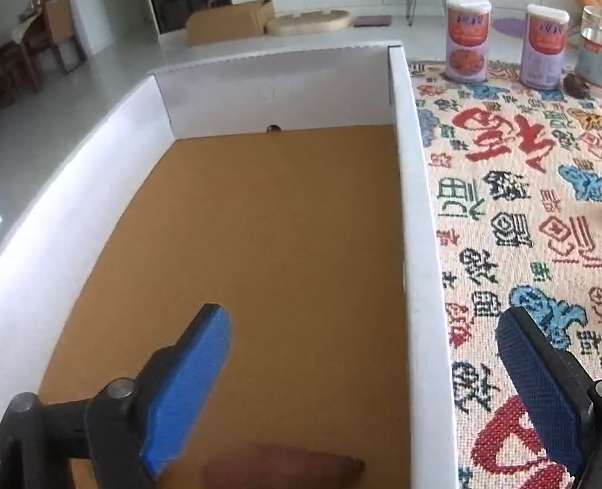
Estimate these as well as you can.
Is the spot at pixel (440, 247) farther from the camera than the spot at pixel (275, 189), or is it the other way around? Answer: The spot at pixel (275, 189)
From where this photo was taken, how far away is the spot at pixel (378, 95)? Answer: 38.4 centimetres
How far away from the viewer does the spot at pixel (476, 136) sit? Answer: 38.5 centimetres
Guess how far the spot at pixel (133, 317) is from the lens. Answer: 29.7 centimetres
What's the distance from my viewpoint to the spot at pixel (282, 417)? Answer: 22.4 centimetres
